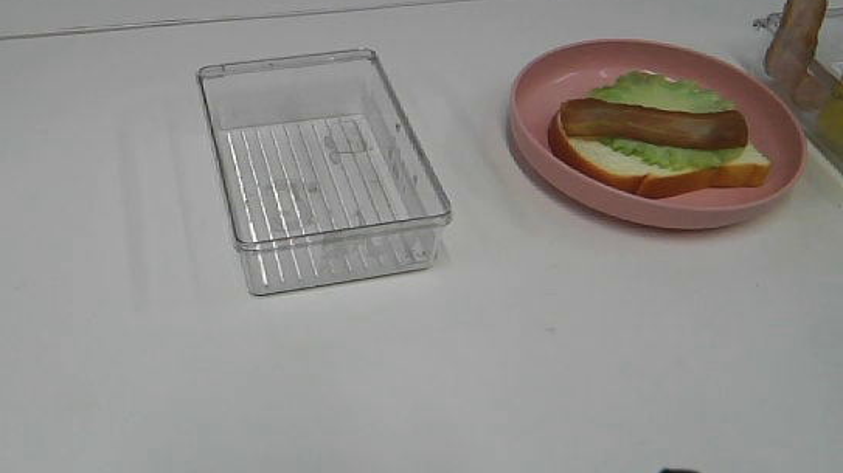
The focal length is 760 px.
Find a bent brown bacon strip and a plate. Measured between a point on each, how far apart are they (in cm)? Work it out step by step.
Bent brown bacon strip: at (586, 117), depth ~ 55.8 cm
Plate: at (572, 70), depth ~ 62.6 cm
Difference across the image ~ 5.7 cm
Depth difference = 62.6 - 55.8 = 6.8 cm
Total distance = sqrt(difference across the image**2 + depth difference**2) = sqrt(5.7**2 + 6.8**2) = 8.9 cm
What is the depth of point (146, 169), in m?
0.552
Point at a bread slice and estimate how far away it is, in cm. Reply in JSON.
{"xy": [620, 171], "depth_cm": 53.1}
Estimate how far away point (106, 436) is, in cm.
40.9
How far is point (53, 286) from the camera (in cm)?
47.7
